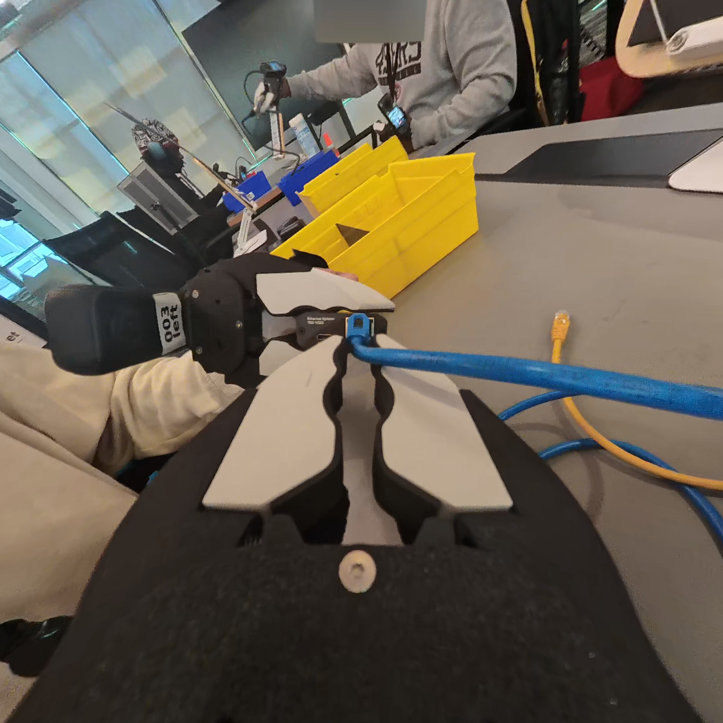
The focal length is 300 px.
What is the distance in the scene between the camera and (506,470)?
0.230 feet

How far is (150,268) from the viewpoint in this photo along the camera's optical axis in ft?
4.05

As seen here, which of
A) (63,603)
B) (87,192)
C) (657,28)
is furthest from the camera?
(87,192)

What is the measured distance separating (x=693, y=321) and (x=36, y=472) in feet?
1.78

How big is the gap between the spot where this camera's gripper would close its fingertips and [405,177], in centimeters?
49.6

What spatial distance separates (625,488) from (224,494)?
0.23 metres

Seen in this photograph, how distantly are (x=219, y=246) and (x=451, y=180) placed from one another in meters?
1.40

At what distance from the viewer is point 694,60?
24.0 cm

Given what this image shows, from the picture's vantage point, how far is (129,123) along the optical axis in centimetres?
379.6

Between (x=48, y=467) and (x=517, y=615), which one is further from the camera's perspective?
(x=48, y=467)

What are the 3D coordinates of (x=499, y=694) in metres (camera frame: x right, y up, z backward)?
(0.017, -0.042, -0.038)

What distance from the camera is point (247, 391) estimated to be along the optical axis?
0.304 feet

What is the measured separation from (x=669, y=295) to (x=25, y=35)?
5770 mm

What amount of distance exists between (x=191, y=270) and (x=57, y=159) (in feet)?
13.89

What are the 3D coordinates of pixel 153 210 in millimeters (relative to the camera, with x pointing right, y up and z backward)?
(-1110, 803, -1615)

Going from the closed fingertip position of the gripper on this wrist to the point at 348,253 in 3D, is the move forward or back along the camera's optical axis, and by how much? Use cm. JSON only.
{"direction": "forward", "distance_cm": 22.5}

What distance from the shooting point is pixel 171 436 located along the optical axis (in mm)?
375

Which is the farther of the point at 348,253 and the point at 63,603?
the point at 348,253

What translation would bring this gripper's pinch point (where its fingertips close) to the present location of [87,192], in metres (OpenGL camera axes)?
(-3.618, 2.219, -3.869)

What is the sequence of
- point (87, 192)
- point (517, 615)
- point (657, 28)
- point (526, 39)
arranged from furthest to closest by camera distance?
point (87, 192) > point (526, 39) > point (657, 28) > point (517, 615)

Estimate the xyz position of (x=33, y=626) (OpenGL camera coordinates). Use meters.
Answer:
(-0.197, -0.160, -0.183)

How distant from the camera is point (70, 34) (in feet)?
10.76

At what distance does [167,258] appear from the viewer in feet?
4.50

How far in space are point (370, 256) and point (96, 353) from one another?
307mm

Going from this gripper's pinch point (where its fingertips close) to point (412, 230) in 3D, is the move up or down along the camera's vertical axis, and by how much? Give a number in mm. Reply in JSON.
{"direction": "up", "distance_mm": 161}

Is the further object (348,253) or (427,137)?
(427,137)

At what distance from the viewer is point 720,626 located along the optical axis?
134 millimetres
